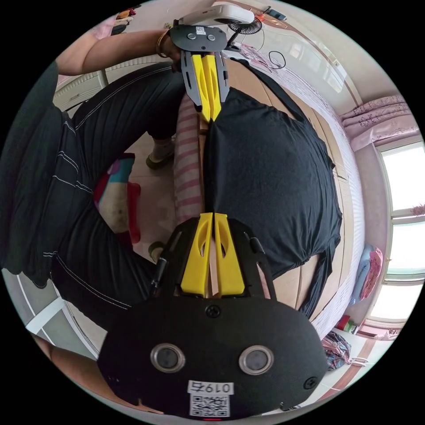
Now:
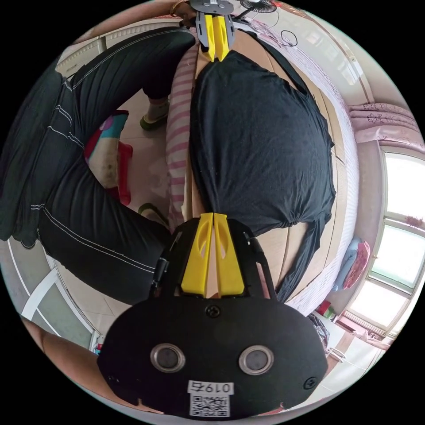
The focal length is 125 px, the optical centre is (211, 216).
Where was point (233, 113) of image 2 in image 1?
[242, 164]
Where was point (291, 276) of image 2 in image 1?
[306, 306]
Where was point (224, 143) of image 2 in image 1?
[237, 197]
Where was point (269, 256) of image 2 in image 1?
[284, 293]
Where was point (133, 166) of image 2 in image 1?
[141, 204]
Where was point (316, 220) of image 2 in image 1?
[326, 249]
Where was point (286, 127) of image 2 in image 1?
[291, 165]
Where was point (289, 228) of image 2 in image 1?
[301, 266]
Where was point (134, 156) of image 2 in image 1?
[142, 194]
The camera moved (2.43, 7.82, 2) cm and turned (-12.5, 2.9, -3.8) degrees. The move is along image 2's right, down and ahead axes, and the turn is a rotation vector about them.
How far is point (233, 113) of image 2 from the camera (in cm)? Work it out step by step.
Same point in image 1: (242, 164)
Lens distortion: too large to triangulate
Estimated depth ≈ 29.9 cm
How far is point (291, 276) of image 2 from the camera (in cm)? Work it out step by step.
Same point in image 1: (306, 306)
Lens distortion: too large to triangulate
Estimated depth ≈ 52.8 cm
